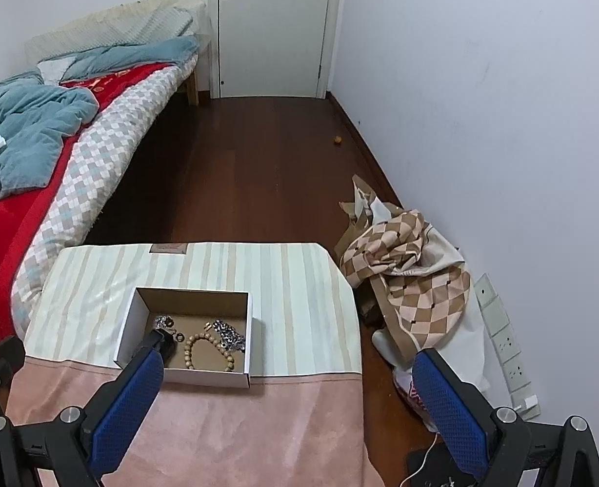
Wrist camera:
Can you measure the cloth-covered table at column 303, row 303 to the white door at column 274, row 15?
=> Just about 214.9 centimeters.
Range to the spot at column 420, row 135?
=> It's about 107.6 centimeters away.
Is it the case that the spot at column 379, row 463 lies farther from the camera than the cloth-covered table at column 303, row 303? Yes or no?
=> yes
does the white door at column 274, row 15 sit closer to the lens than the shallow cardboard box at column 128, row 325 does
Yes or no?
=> no
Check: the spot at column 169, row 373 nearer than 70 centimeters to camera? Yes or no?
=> yes
